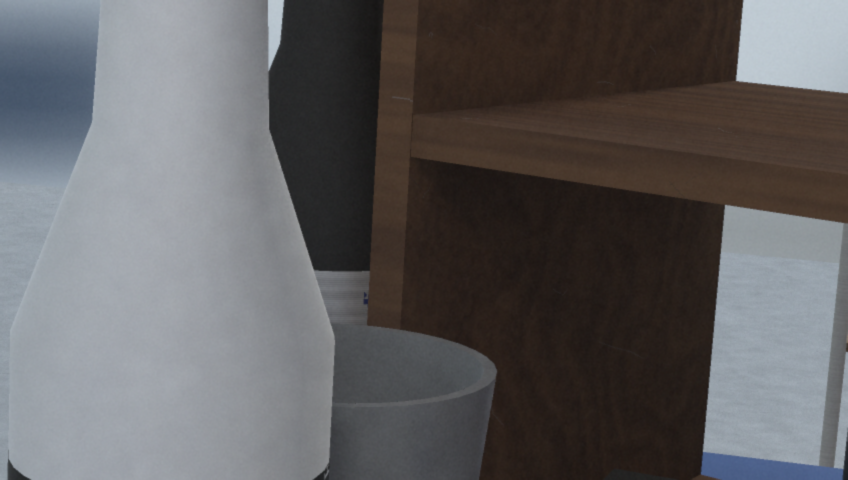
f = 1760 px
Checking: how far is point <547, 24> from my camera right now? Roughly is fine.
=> 53 centimeters.
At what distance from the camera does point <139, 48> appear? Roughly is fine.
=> 30 centimeters.
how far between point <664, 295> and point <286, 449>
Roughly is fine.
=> 33 centimeters.
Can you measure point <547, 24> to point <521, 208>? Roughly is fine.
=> 6 centimeters.
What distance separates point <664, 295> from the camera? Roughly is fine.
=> 63 centimeters.
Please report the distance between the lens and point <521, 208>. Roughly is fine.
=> 54 centimeters.
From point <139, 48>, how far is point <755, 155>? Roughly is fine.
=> 19 centimeters.
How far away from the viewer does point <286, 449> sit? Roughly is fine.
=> 31 centimeters.
